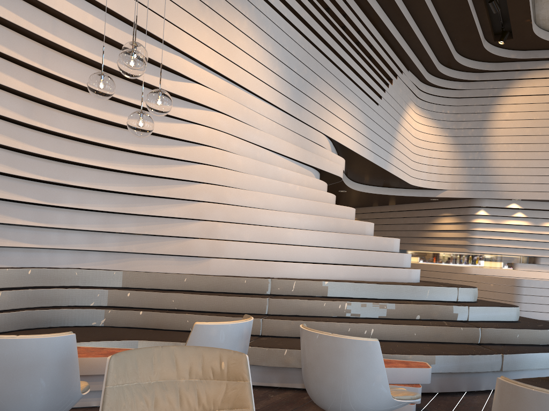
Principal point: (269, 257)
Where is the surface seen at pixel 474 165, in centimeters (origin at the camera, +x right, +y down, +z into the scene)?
(476, -211, 1097)

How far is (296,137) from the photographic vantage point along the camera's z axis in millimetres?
6013

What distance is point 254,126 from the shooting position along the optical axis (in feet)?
17.0

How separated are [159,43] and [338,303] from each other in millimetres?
2880

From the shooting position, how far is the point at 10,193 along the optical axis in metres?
3.56

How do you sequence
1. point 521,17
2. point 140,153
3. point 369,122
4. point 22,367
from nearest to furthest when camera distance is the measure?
point 22,367, point 140,153, point 369,122, point 521,17

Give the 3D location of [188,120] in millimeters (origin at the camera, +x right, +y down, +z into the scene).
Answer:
(-748, -1269, 4388)

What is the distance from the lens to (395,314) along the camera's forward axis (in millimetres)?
4872

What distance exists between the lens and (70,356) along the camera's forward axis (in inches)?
85.1

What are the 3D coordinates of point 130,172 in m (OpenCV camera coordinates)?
(-1.26, -0.76, 4.27)

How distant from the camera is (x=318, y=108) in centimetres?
647

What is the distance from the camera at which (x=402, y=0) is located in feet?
26.5

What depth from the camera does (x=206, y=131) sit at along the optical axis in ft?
14.9

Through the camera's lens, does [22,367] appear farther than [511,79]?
No

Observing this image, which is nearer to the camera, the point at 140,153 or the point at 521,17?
the point at 140,153

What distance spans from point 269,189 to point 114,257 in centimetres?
181

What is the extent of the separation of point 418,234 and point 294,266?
884 centimetres

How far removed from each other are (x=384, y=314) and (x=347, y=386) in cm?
245

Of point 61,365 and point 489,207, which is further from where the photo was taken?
point 489,207

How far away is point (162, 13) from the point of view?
3.91 metres

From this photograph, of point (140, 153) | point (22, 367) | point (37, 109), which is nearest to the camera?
point (22, 367)

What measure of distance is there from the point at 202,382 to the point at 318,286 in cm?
301

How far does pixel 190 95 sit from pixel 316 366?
2.88m
